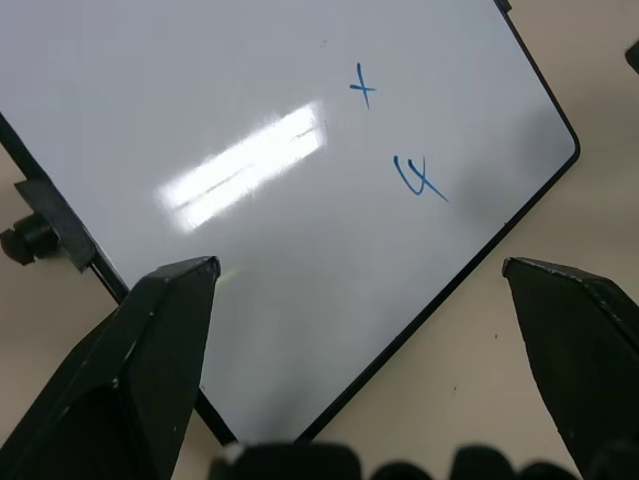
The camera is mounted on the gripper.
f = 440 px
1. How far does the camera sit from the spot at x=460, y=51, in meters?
approx. 0.246 m
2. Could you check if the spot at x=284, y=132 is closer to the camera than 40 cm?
yes
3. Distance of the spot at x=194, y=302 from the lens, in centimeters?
approx. 8.8 cm
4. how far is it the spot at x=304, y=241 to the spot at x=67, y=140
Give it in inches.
approx. 3.7 in
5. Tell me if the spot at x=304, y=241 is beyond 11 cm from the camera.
yes
